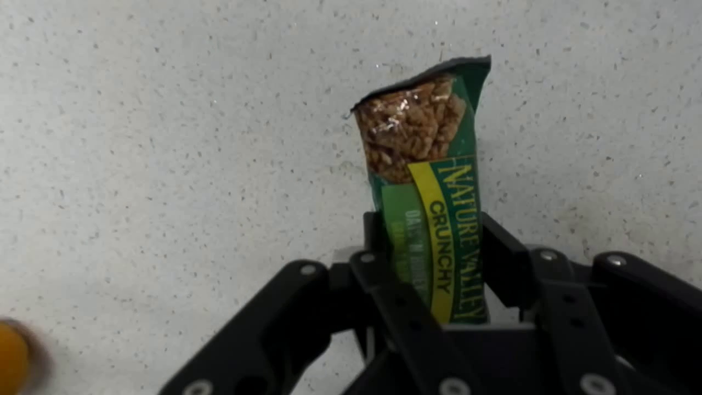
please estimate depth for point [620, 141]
About 21.9 centimeters.
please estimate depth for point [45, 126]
About 24.3 centimeters.
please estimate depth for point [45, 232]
About 26.0 centimeters.
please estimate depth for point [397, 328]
About 8.5 centimeters.
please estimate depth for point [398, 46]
About 21.7 centimeters.
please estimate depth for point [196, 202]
About 24.8 centimeters.
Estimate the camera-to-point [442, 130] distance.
About 14.3 centimeters.
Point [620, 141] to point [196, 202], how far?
About 24.7 centimeters.
